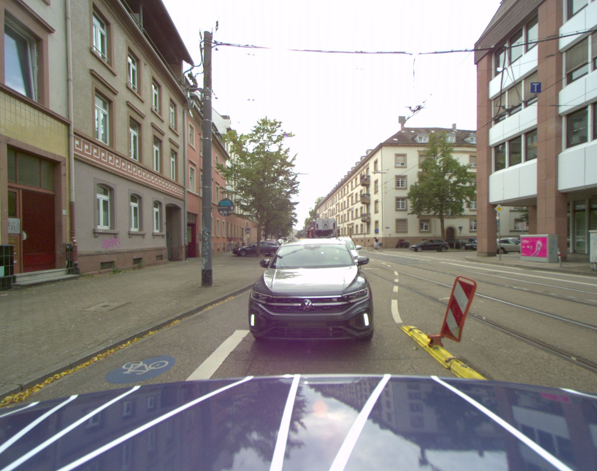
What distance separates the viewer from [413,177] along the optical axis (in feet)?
128

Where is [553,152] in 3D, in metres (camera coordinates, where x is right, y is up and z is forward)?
(13.76, 4.46, 14.52)

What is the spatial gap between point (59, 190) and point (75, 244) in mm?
1798

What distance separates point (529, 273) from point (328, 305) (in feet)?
44.1

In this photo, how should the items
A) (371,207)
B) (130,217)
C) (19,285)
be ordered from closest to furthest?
(19,285) < (130,217) < (371,207)

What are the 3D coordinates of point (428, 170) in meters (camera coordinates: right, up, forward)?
(15.90, 7.94, 32.85)

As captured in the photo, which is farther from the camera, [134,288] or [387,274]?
[387,274]

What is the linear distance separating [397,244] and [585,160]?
25.6 meters

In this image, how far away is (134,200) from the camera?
13.1 meters

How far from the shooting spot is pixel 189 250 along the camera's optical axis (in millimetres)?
21397

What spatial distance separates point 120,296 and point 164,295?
3.53 feet

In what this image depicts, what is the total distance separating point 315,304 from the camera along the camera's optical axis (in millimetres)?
3286

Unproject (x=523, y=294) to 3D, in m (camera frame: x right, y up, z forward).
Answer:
(6.35, -1.68, 7.50)

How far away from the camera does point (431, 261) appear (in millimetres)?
18362

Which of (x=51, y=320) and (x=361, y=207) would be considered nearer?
(x=51, y=320)

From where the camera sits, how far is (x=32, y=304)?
6119mm

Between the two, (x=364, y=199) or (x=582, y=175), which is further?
(x=364, y=199)

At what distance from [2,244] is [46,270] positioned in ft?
5.54

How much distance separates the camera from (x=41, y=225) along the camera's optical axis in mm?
7937

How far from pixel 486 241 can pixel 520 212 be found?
30.8 metres

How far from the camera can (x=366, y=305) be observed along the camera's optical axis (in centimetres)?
362

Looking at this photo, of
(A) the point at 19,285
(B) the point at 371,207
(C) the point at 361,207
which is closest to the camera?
(A) the point at 19,285

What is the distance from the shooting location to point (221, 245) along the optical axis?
1131 inches
